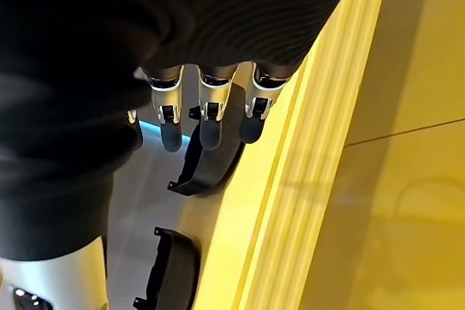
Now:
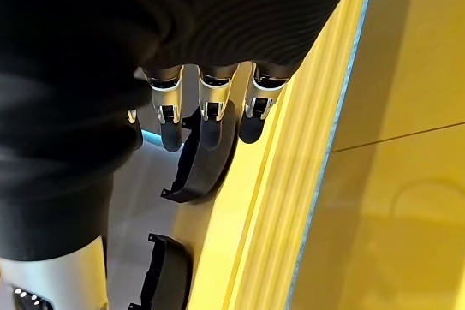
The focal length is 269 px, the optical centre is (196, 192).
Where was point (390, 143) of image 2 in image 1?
[404, 137]
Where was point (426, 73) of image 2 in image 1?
[443, 65]
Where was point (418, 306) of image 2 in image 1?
[430, 304]
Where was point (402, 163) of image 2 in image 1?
[416, 158]
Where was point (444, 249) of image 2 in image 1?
[460, 247]
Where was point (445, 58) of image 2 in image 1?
[463, 50]
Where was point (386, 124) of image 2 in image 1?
[400, 118]
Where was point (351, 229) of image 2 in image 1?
[362, 226]
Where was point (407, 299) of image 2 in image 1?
[419, 297]
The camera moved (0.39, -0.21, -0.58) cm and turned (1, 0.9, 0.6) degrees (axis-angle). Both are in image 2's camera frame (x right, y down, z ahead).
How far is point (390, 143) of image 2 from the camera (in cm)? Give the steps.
In image 1: (404, 137)
Lens distortion: small
Corrected for the turn = (404, 137) rotated by (-1, -0.9, -0.6) degrees = (396, 140)
Disparity in x = 396 - 390 = 6 px, too small to triangulate
Estimated depth: about 35.8 cm
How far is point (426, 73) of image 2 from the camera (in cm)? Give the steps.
In image 1: (443, 65)
Lens distortion: small
Corrected for the turn = (443, 65) rotated by (-1, -0.9, -0.6) degrees = (432, 70)
Disparity in x = 432 - 426 = 6 px, too small to triangulate
Estimated depth: about 33.3 cm
